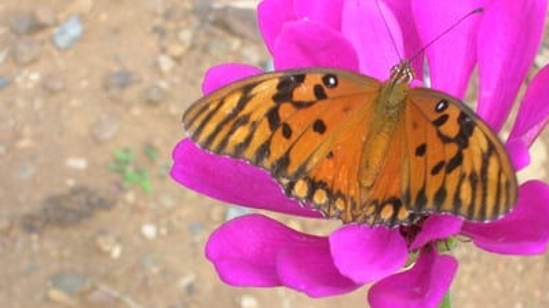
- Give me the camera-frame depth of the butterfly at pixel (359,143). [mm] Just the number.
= 285
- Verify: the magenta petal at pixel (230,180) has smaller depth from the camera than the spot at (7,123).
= Yes.
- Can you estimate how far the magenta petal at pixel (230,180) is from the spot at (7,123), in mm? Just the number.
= 253
